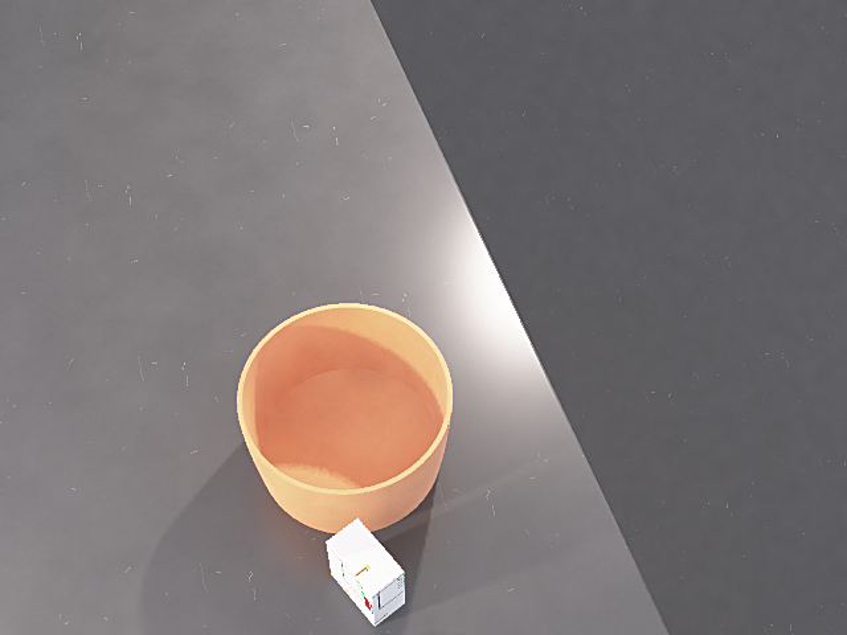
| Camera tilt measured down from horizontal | 59° |
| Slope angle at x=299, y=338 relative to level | 87° |
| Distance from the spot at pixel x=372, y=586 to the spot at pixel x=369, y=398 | 18.9 cm |
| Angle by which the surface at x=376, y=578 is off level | 0° |
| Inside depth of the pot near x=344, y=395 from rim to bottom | 8.5 cm |
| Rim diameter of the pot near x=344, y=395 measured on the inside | 15.1 cm |
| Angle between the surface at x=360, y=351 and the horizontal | 85° |
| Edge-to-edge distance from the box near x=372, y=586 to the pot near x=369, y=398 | 0.9 cm |
